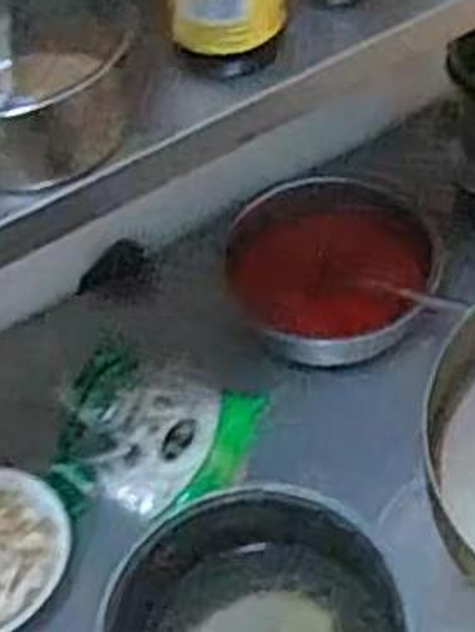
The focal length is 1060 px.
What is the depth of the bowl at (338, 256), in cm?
96.9
